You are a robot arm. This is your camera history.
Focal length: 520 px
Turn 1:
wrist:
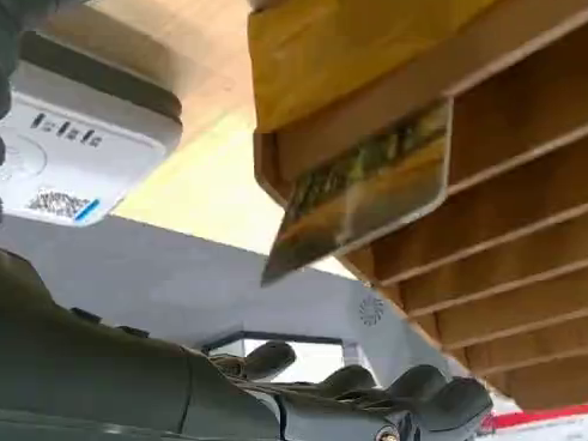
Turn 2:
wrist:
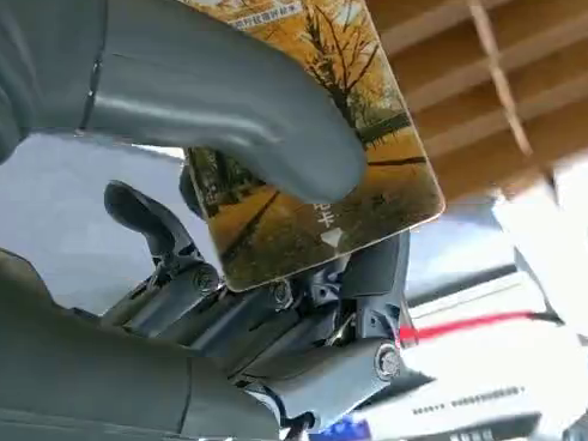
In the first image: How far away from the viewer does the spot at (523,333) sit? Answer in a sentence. Judging by eye, the spot at (523,333) is 20.5cm from the camera.
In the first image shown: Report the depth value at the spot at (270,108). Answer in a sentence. Looking through the camera, the spot at (270,108) is about 16.5cm away.
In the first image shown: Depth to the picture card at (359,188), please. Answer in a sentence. Looking through the camera, the picture card at (359,188) is about 12.9cm away.
